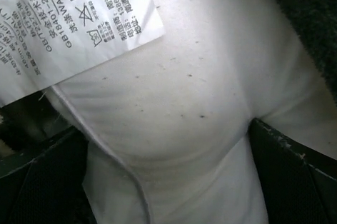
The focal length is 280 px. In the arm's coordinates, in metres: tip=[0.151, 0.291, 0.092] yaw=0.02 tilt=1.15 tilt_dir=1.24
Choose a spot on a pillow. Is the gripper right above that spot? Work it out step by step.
Pillow: at (192, 99)
Spot straight below the gripper: (171, 125)
Error right in the image ≈ -0.014 m, after correcting for the viewing angle (in raw pixels, the point is right of the landing spot)
Error up in the image ≈ 0.009 m
Image right, in the arm's axes = (cos(yaw), sin(yaw)) = (cos(0.02), sin(0.02)) = (1.000, 0.020)
Image up, in the arm's axes = (-sin(yaw), cos(yaw)) = (-0.020, 1.000)
Move = error right × image right + error up × image up = -0.014 × (1.000, 0.020) + 0.009 × (-0.020, 1.000) = (-0.014, 0.009) m
Target = tip + move = (0.151, 0.291) + (-0.014, 0.009) = (0.137, 0.300) m
Distance to move = √((-0.014)² + 0.009²) = 0.017 m
Lined up (within 0.02 m)? 0.017 < 0.02, so yes
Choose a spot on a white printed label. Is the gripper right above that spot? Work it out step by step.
White printed label: at (57, 7)
Spot straight below the gripper: (171, 125)
Error right in the image ≈ -0.064 m
Error up in the image ≈ 0.042 m
Image right, in the arm's axes = (cos(yaw), sin(yaw)) = (cos(0.02), sin(0.02)) = (1.000, 0.020)
Image up, in the arm's axes = (-sin(yaw), cos(yaw)) = (-0.020, 1.000)
Move = error right × image right + error up × image up = -0.064 × (1.000, 0.020) + 0.042 × (-0.020, 1.000) = (-0.065, 0.041) m
Target = tip + move = (0.151, 0.291) + (-0.065, 0.041) = (0.086, 0.332) m
Distance to move = √((-0.065)² + 0.041²) = 0.077 m
Lined up (within 0.02 m)? 0.077 ≥ 0.02, so no
